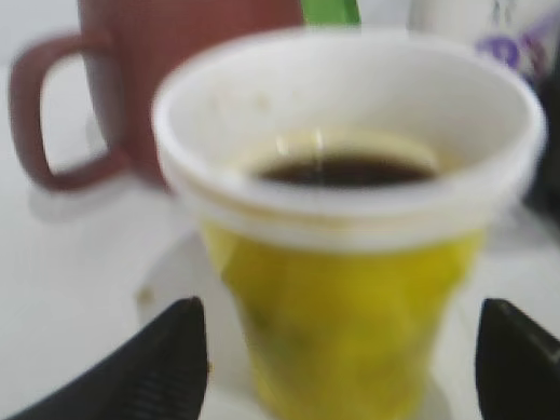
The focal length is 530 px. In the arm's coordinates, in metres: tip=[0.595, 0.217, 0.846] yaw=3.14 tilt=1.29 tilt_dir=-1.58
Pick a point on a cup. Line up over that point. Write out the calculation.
Cup: pixel (349, 233)
Spot straight below the gripper: (334, 415)
Offset right in the picture: about -0.001 m
Offset up in the picture: about -0.018 m (as if seen from straight overhead; perspective puts the point's pixel above the landing spot)
Picture right, in the arm's axes = (cos(yaw), sin(yaw)) = (cos(3.14), sin(3.14)) = (-1.000, 0.002)
Picture up, in the arm's axes = (-sin(yaw), cos(yaw)) = (-0.002, -1.000)
Move = offset right * picture right + offset up * picture up = -0.001 * (-1.000, 0.002) + (-0.018) * (-0.002, -1.000) = (0.001, 0.018) m
Goal = tip + move = (0.595, 0.217) + (0.001, 0.018) = (0.596, 0.235) m
Length of the move = sqrt(0.001^2 + 0.018^2) = 0.018 m
Lined up already (within 0.02 m)? 0.018 < 0.02, so yes
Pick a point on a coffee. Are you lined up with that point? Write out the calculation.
Coffee: pixel (346, 172)
Spot straight below the gripper: (334, 415)
Offset right in the picture: about 0.001 m
Offset up in the picture: about 0.032 m
Picture right, in the arm's axes = (cos(yaw), sin(yaw)) = (cos(3.14), sin(3.14)) = (-1.000, 0.002)
Picture up, in the arm's axes = (-sin(yaw), cos(yaw)) = (-0.002, -1.000)
Move = offset right * picture right + offset up * picture up = 0.001 * (-1.000, 0.002) + 0.032 * (-0.002, -1.000) = (-0.001, -0.032) m
Goal = tip + move = (0.595, 0.217) + (-0.001, -0.032) = (0.594, 0.185) m
Length of the move = sqrt((-0.001)^2 + (-0.032)^2) = 0.032 m
Lined up (within 0.02 m)? 0.032 >= 0.02, so no
